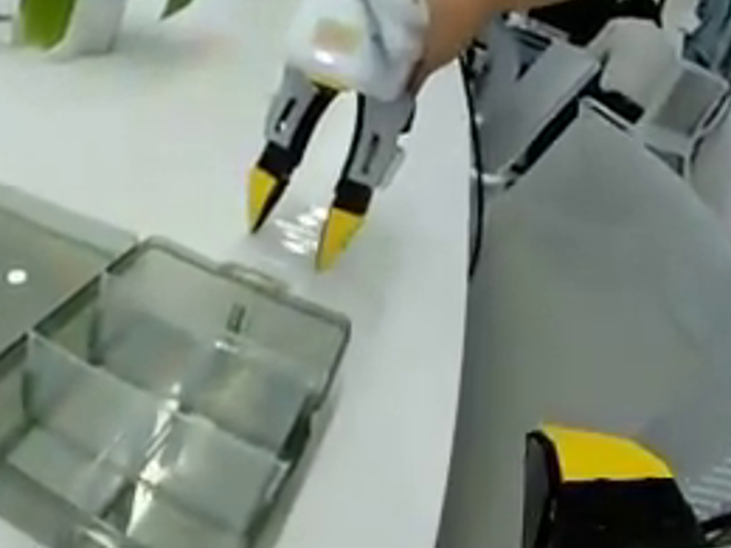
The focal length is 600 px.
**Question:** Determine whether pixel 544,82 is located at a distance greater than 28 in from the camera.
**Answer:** Yes

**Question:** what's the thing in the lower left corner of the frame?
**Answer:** clear plastic compartment box

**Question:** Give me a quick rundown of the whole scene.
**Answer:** A gripper with yellow-tipped fingers reaches down to a white table, with something clear and shiny between its tips. A transparent divided container sits open on the left, and there's a bit of greenery at the top left. Past the table's edge on the right is a grey floor with assorted grey and black items, plus another yellow and black tip in the lower right.

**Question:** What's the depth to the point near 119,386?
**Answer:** 8.1 in

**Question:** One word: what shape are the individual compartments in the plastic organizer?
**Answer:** rectangular

